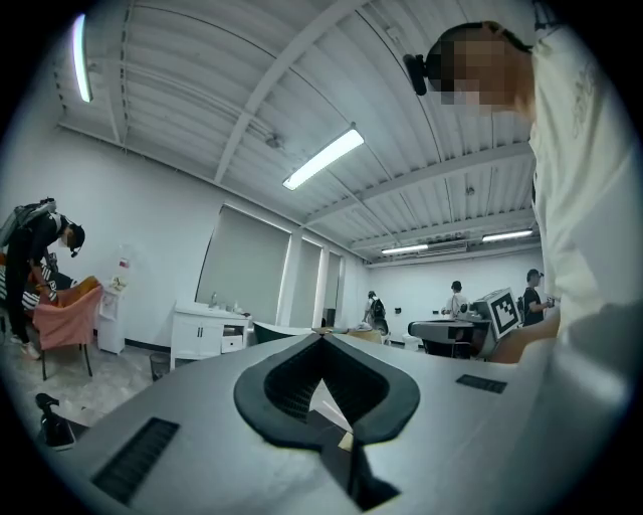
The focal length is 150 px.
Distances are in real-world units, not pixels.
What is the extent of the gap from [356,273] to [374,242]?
4.329ft

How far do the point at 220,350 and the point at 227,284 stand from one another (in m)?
1.155

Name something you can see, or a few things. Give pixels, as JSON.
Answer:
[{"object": "ribbed ceiling", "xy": [202, 80]}]

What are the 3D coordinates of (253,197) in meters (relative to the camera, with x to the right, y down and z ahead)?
(-1.289, -1.113, 2.569)

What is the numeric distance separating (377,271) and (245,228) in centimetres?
433.6

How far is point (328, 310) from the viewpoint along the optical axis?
4.064 m

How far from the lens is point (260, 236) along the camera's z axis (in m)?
2.964

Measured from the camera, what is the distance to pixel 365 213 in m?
2.997

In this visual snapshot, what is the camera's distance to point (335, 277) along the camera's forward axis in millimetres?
4380

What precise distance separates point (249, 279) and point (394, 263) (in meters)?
4.153

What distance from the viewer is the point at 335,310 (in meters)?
4.258

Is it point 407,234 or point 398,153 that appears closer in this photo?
point 398,153

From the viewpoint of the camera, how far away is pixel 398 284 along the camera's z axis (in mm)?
4590

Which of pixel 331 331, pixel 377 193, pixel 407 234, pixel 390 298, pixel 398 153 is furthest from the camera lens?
pixel 390 298

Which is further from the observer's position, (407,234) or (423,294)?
(423,294)

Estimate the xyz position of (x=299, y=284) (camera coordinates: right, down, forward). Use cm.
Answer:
(-54.3, 62.7, 349.6)

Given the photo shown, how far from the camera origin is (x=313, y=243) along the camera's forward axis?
392.5cm

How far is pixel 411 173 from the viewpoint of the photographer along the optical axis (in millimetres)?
1800
